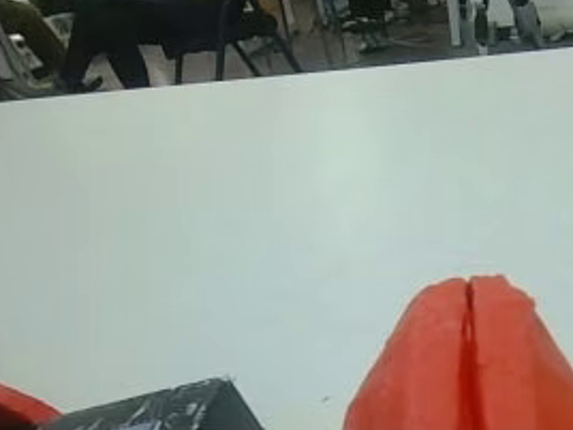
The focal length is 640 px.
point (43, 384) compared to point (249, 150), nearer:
Point (43, 384)
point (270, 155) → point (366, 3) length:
348.6 cm
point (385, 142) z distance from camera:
49.8 cm
